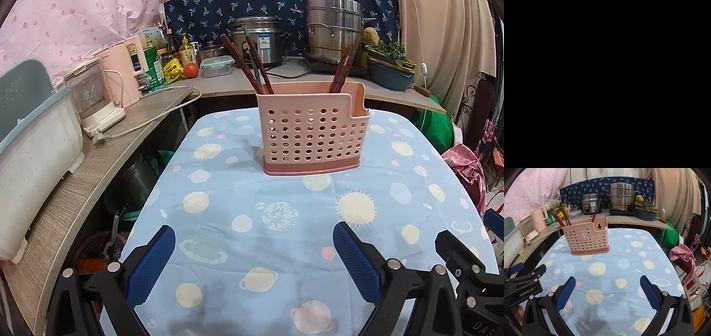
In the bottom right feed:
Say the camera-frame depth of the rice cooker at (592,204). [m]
about 0.761 m
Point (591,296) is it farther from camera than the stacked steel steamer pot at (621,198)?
no
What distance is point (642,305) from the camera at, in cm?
about 17.6 cm
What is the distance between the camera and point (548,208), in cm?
about 78.1 cm
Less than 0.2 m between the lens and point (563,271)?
no
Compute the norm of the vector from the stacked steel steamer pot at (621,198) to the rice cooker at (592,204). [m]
about 0.334 m
